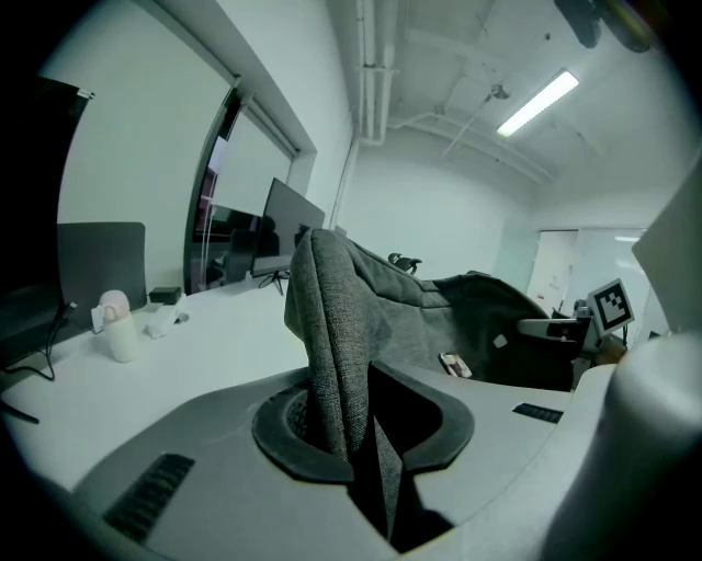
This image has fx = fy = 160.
Question: which of the spot at pixel (403, 152) and the spot at pixel (323, 321) does the camera see from farther away
Answer: the spot at pixel (403, 152)

Question: which one is more distant the spot at pixel (412, 242) or the spot at pixel (318, 221)
Answer: the spot at pixel (412, 242)

Question: I want to know how far the spot at pixel (485, 185) is from the camera. A rough figure will do.
Answer: 7 feet

Question: Give the 3D distance separating the spot at pixel (412, 242) and the spot at pixel (337, 381). A rough figure will do.
Answer: 9 feet

